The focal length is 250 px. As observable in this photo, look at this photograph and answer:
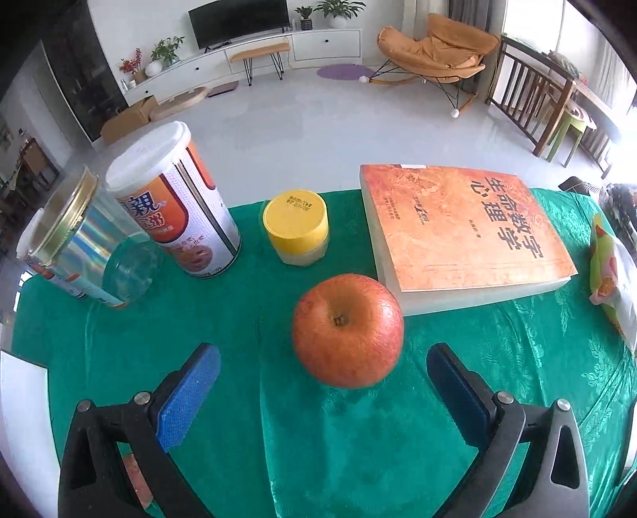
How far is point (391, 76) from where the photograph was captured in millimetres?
1385

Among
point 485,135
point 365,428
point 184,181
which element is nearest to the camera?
point 184,181

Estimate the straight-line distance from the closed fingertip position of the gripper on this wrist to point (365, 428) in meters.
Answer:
0.075

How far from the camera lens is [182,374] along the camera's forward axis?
0.256 ft

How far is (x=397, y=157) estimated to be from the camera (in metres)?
0.963

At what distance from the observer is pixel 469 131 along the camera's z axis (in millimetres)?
1066

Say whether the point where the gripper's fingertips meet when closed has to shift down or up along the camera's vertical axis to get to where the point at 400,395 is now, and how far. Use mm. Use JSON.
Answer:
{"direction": "down", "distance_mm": 47}

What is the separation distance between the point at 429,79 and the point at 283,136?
932mm

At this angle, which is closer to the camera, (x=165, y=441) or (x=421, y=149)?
(x=165, y=441)

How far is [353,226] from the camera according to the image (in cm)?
21.5

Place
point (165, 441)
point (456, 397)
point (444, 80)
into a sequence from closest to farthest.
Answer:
point (165, 441) → point (456, 397) → point (444, 80)

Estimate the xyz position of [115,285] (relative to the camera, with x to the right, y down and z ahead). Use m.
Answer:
(-0.198, 0.010, 0.173)

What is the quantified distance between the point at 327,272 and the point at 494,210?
16.4 cm

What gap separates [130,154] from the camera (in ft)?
0.352

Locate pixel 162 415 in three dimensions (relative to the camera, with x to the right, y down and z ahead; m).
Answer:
(-0.050, 0.044, 0.055)

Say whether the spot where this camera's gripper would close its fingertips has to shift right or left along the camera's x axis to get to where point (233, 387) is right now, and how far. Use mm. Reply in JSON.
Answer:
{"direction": "left", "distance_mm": 67}

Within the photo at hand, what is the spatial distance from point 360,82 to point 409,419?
1973 mm

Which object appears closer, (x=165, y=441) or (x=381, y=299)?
(x=165, y=441)

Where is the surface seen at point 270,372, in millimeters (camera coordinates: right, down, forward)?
(-37, 70, 165)

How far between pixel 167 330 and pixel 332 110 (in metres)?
1.434

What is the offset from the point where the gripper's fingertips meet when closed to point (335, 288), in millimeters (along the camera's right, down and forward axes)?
(6, -29, 2)

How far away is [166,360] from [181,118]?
203.6 cm

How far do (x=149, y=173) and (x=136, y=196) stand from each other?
1.6 centimetres

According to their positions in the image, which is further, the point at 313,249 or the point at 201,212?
the point at 313,249

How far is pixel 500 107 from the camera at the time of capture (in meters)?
1.159

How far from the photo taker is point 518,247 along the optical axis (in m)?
0.160

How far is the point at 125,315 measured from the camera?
0.189 meters
